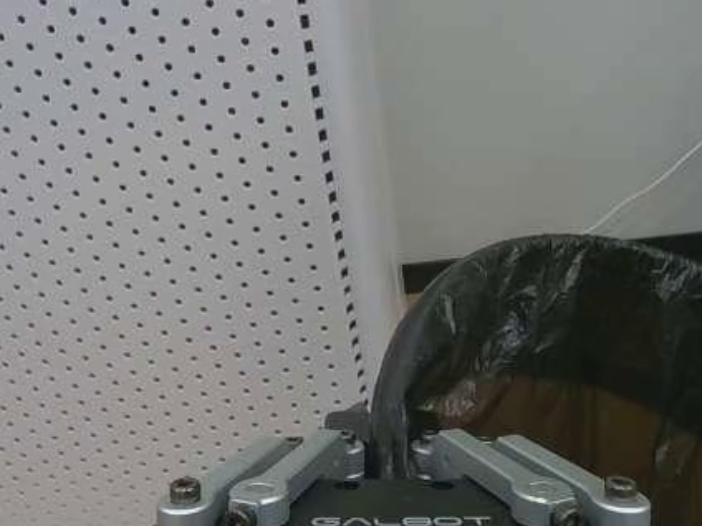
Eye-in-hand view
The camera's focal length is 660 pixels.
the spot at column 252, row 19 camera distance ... 15.0 in
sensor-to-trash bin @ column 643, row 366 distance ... 11.4 in
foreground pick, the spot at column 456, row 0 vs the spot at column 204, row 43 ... the spot at column 204, row 43
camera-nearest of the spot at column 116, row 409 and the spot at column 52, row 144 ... the spot at column 52, row 144
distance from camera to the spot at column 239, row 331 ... 18.3 in
